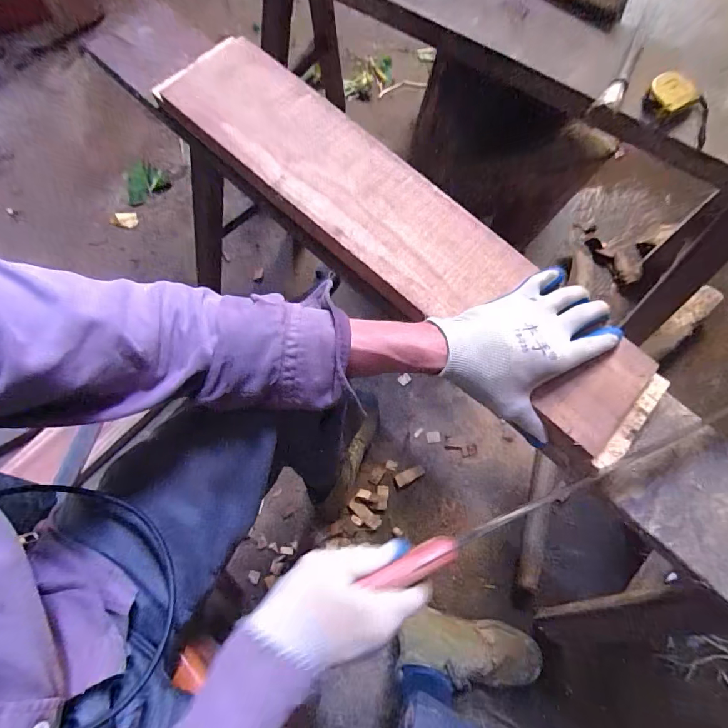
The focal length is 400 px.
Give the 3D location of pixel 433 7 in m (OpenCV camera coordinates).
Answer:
(0.104, -0.537, 0.608)

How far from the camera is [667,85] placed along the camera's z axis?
0.531 m

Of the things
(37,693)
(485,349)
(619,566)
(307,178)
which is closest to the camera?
(37,693)

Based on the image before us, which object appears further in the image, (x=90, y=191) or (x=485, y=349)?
(x=90, y=191)

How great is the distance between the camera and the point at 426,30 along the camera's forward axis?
2.054 ft

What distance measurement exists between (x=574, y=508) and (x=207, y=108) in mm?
923

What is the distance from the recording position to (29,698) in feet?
0.775

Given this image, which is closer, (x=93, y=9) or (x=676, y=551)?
(x=676, y=551)

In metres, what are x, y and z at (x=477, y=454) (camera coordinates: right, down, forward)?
(0.240, 0.191, 0.853)

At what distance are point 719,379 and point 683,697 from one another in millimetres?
668

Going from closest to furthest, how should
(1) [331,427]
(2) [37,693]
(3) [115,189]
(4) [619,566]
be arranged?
(2) [37,693] → (1) [331,427] → (4) [619,566] → (3) [115,189]

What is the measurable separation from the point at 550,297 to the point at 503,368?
3.75 inches

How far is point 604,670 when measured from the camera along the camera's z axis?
0.756m

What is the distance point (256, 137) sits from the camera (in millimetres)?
472

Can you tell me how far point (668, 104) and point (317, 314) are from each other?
0.548 m

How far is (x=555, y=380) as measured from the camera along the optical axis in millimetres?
382

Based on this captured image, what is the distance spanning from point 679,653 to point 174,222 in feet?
4.730

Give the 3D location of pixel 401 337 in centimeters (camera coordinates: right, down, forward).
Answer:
(3.3, -2.3, 35.2)

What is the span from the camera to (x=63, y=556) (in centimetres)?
37.2

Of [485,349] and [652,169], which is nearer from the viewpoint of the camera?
[485,349]

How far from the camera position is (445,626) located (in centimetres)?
70.8

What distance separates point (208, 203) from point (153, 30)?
0.241 meters

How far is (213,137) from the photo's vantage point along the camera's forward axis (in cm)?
47.0
